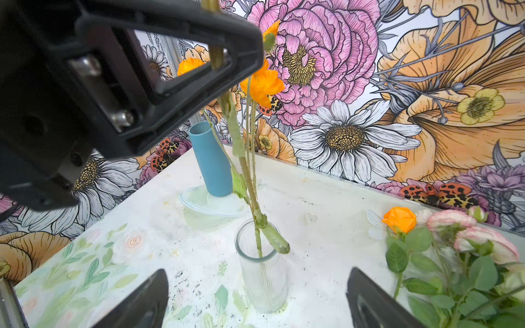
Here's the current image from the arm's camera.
How far the fingers are from the stem at pixel (471, 315) (centimetres)?
Answer: 43.1 centimeters
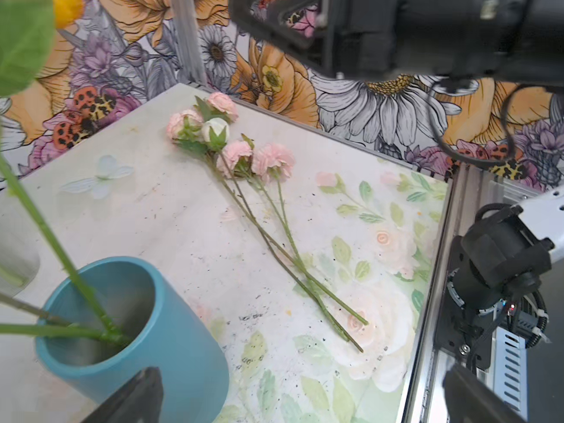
How far the fingers are from the blue vase at pixel (174, 344) (centimetres)?
Answer: 13.8 centimeters
